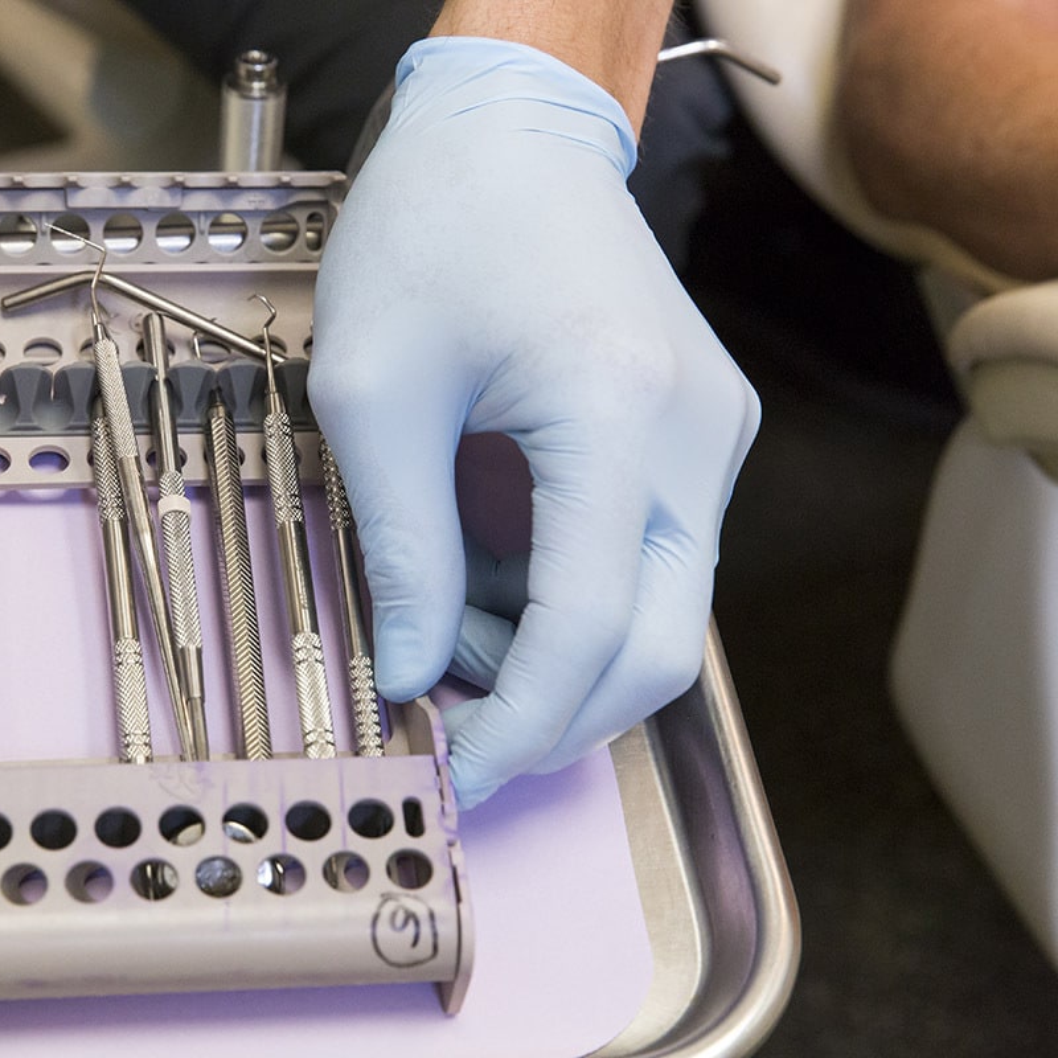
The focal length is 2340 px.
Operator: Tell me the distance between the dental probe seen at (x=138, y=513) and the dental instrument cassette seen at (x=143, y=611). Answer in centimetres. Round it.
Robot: I'd say 2 cm.
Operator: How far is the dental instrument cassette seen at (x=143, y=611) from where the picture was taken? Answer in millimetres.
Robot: Around 515 mm.
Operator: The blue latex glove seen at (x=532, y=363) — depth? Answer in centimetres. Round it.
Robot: Maybe 51 cm.
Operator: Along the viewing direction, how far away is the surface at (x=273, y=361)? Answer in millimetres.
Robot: Estimated at 540 mm.
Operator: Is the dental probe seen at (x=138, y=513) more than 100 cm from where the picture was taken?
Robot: no
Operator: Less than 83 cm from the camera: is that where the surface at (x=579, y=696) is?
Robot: yes
